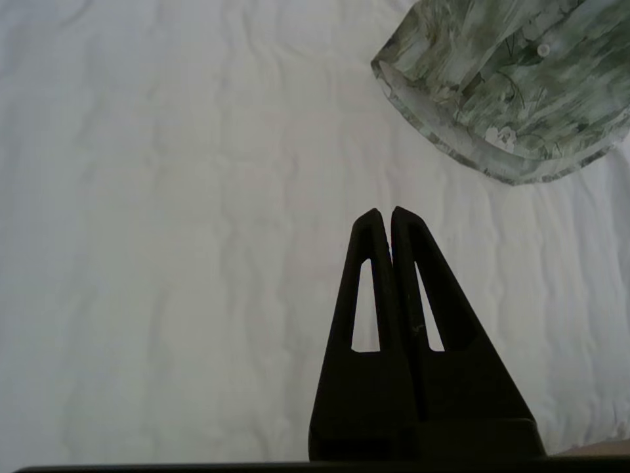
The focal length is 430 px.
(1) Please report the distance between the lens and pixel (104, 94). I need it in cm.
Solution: 42.7 cm
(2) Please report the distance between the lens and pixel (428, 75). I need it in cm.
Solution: 45.7 cm
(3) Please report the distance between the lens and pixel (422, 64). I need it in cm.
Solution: 45.6 cm
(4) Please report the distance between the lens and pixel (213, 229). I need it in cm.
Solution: 42.7 cm
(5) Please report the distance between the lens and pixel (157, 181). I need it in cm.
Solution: 42.3 cm
